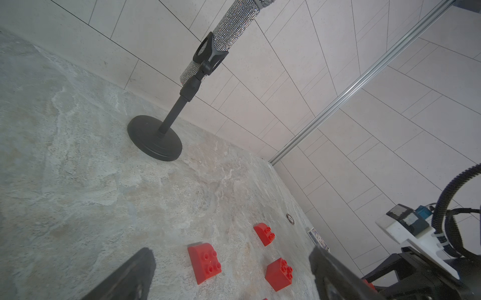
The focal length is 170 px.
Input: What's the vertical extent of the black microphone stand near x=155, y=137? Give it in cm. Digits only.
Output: 19.5
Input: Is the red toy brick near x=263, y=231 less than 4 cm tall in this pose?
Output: Yep
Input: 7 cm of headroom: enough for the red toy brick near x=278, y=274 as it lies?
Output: Yep
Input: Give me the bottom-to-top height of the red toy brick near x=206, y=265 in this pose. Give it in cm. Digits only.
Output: 1.8
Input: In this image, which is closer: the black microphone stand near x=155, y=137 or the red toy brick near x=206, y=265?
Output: red toy brick
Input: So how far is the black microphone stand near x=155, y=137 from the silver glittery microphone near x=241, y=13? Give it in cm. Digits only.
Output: 24.1
